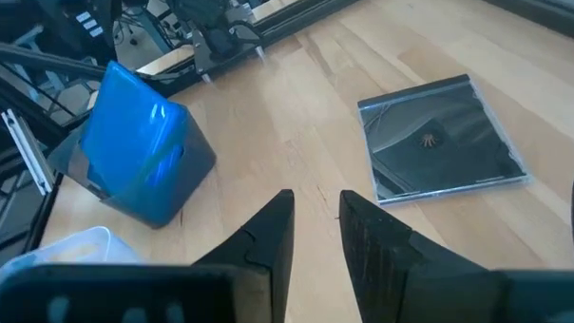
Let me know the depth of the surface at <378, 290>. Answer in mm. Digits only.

75

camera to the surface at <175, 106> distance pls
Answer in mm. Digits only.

342

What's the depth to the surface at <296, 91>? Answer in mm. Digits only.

433

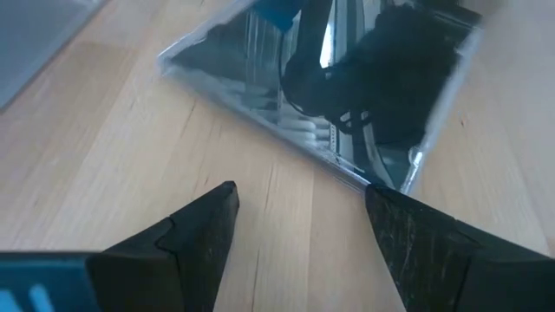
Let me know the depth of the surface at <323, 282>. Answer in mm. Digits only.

91

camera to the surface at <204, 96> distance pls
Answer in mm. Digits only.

123

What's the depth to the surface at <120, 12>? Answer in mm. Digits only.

148

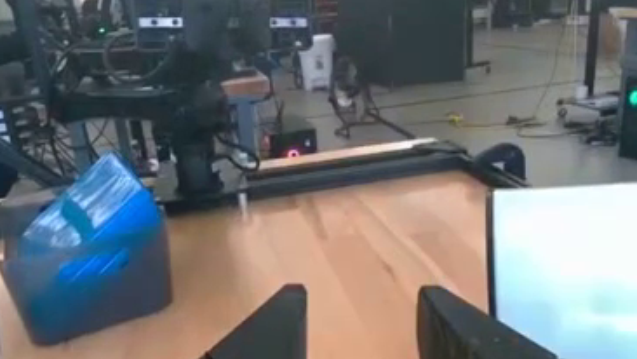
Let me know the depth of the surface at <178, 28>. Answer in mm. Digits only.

579

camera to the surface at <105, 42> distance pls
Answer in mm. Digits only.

631

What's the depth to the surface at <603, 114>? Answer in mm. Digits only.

4034

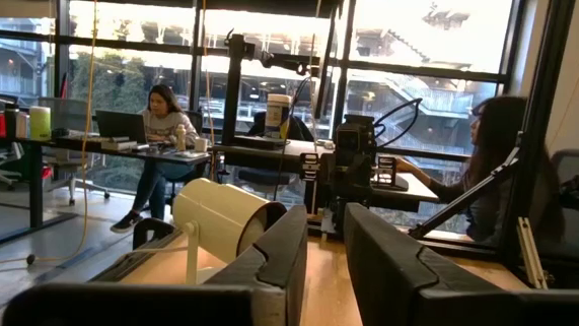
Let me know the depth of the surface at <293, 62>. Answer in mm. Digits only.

1302

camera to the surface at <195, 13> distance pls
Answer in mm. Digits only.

3280

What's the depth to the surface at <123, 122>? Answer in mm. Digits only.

2246

